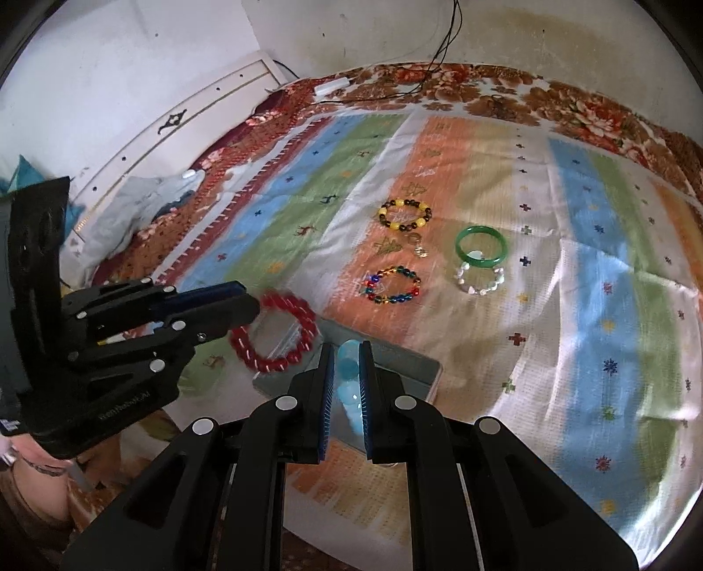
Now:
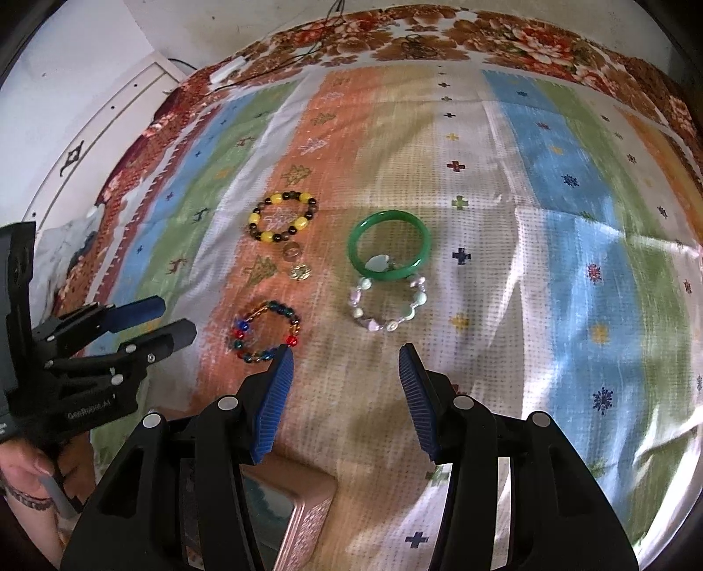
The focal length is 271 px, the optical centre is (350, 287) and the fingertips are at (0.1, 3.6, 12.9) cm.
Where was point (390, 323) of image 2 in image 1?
[481, 290]
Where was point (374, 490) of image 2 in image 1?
[465, 395]
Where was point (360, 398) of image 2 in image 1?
[459, 334]
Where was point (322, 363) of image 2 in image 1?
[435, 309]
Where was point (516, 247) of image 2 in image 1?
[558, 261]
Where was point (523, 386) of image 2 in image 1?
[559, 343]
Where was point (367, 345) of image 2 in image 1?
[465, 303]
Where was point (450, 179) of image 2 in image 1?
[521, 215]
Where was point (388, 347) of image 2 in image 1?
[479, 306]
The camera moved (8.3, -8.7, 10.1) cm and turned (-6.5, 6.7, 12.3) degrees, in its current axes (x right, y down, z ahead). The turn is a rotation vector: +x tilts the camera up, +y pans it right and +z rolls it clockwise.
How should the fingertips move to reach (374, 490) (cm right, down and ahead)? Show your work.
Match in image 1: (465, 395)
Lens distortion: too large to triangulate
Depth ≈ 15.1 cm
Right of the camera ≈ 1.7 cm
Down from the camera ≈ 14.3 cm
Offset = (right, down, depth) − fingertips = (1.7, 14.3, 15.1) − (0.1, 3.6, 12.9) = (1.6, 10.7, 2.2) cm
If I closed now, would that point be between the fingertips? no
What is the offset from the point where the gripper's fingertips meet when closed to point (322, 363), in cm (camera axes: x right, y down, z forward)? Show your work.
Match in image 1: (435, 309)
Lens distortion: small
With the camera's turn undone = (435, 309) rotated by (6.5, -6.7, -12.3) degrees = (401, 263)
Shift in y = 263 − 363 = -100 px
Pixels from centre = 263 − 287 = -24 px
Depth = (focal length × move down − pixels from centre × move ahead) ÷ shift = (271 × (-8.7) − (-24) × 10.1) ÷ (-100) = (-2357.7 − (-242.4)) ÷ (-100) = -2115.3 ÷ (-100) = 21.2 cm
Right of the camera ≈ -2.3 cm
Down from the camera ≈ 6.1 cm
Offset = (right, down, depth) − fingertips = (-2.3, 6.1, 21.2) − (0.1, 3.6, 12.9) = (-2.4, 2.5, 8.3) cm
If I closed now, would that point be between the fingertips? no
